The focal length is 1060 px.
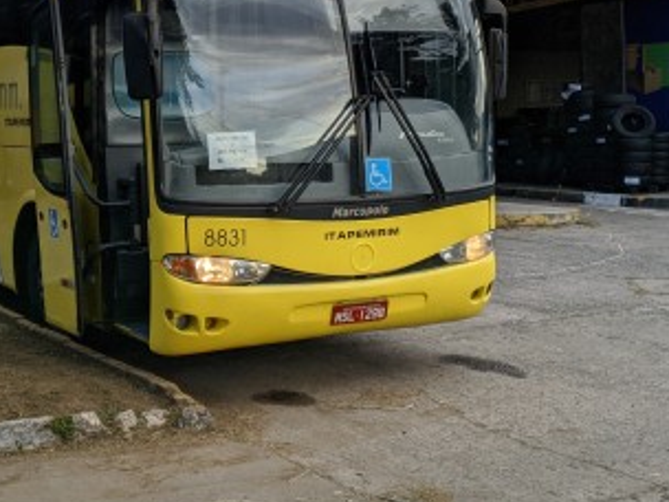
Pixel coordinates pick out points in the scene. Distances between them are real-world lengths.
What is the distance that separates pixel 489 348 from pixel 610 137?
13.0 metres

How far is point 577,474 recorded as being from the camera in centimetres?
581

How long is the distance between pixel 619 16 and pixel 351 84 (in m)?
19.6

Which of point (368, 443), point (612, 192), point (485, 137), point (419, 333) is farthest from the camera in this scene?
point (612, 192)

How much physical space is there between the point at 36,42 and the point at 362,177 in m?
2.78

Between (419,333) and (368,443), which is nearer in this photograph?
(368,443)

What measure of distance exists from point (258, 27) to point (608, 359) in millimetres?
3859

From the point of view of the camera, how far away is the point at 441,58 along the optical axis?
7.13 meters

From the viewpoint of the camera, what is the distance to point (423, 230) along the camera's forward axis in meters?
6.96

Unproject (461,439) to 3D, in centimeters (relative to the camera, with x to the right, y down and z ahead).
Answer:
(71, 107, 639)

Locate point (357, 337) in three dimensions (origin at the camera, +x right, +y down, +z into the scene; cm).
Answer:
(18, 71, 895)

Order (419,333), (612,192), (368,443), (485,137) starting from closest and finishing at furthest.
(368,443), (485,137), (419,333), (612,192)

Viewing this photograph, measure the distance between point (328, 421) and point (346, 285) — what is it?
0.84m

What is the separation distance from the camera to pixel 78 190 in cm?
711

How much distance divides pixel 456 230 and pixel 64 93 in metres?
2.80

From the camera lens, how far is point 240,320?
6369 millimetres

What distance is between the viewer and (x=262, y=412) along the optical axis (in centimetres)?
682

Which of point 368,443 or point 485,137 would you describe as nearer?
point 368,443

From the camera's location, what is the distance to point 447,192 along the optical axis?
23.2ft

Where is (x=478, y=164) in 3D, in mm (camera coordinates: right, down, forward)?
(958, -591, 7311)

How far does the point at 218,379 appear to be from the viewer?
297 inches

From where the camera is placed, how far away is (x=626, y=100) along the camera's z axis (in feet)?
68.5

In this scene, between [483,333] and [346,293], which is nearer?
[346,293]
